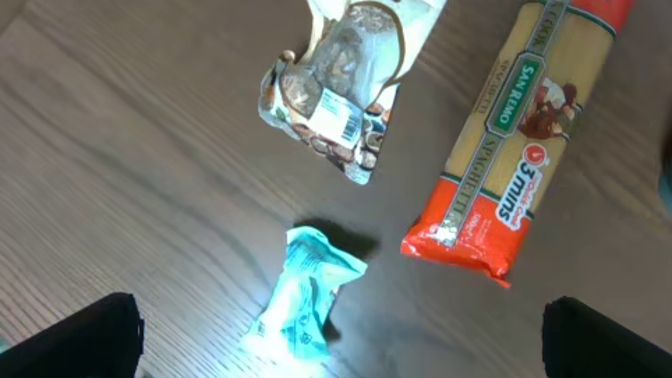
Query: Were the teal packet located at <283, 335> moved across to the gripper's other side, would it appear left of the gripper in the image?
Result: No
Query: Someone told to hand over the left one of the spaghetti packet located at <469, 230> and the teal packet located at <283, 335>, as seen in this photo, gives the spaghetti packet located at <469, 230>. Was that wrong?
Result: Yes
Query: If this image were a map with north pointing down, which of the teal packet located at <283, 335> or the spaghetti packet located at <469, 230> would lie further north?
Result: The teal packet
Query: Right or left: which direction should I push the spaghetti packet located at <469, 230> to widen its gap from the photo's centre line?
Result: Right
